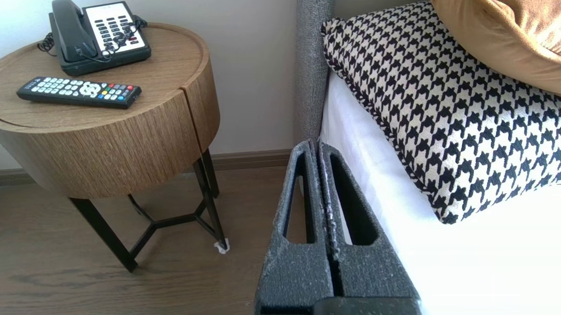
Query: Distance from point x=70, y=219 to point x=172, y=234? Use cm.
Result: 33.8 cm
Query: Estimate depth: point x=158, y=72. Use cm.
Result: 51.3 cm
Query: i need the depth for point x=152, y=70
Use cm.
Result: 51.8 cm
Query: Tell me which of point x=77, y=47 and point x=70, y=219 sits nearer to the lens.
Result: point x=77, y=47
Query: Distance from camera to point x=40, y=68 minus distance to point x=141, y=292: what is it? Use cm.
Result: -27.0 cm
